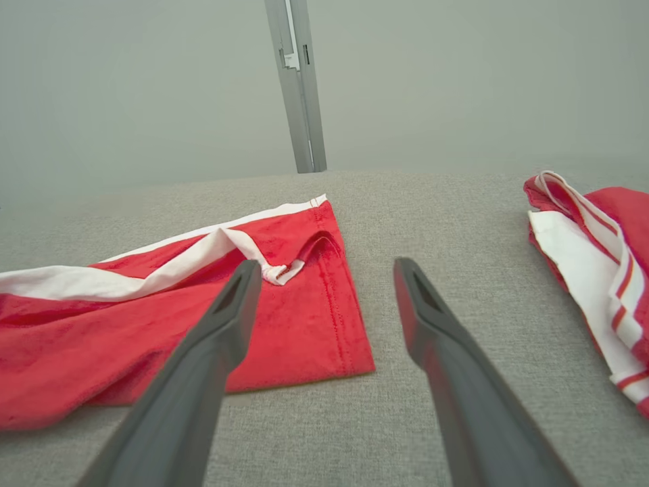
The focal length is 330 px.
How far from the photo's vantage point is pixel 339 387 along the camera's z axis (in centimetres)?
19.1

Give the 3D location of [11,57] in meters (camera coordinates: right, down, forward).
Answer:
(-0.728, -0.432, 0.717)

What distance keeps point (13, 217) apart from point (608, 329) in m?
0.697

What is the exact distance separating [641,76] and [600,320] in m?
0.693

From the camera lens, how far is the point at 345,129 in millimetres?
731

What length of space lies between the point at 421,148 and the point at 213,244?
609mm

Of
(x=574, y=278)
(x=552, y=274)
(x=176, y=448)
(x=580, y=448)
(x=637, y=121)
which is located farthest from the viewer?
(x=637, y=121)

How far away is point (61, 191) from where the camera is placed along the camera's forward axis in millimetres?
912

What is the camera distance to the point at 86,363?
192 mm

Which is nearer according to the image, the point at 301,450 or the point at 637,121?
the point at 301,450

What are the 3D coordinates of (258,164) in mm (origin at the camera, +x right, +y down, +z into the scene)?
(-157, -189, 793)

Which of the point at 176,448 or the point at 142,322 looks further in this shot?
the point at 142,322

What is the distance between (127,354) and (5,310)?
12.1 cm

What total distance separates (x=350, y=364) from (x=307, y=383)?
28mm

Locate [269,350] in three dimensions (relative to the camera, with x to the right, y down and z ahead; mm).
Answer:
(-33, 64, 200)

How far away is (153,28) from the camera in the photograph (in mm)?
652

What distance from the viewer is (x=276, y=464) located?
165 mm

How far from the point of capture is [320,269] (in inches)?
9.62

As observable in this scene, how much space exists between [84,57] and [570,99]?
39.95 inches

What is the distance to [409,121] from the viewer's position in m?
0.702

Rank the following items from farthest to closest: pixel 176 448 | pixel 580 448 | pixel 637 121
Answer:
pixel 637 121
pixel 580 448
pixel 176 448

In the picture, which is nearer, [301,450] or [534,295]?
[301,450]

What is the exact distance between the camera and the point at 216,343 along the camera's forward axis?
3.00 inches
